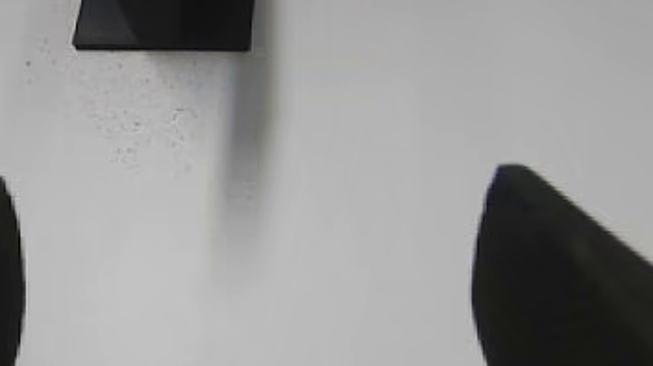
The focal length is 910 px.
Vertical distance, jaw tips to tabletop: 0.21 m.
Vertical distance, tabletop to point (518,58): 0.00 m.
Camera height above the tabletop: 0.33 m.
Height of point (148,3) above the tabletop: 0.03 m.
